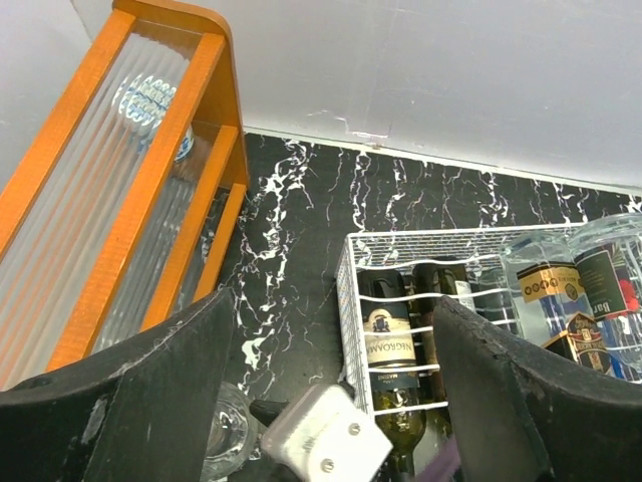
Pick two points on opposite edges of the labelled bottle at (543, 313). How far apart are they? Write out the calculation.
True size: about 7.7 cm
Opposite edges: (519, 323), (587, 297)
Size in pixels = sqrt((587 - 519)^2 + (323 - 297)^2) = 73 px
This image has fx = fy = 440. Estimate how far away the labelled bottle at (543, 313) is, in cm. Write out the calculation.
Depth = focal length * true size / size in pixels = 440 * 7.7 / 73 = 46.4 cm
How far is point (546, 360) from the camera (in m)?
0.086
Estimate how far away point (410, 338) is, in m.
0.525
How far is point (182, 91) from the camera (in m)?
0.379
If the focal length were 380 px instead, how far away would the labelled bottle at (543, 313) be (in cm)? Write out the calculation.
Depth = focal length * true size / size in pixels = 380 * 7.7 / 73 = 40.1 cm
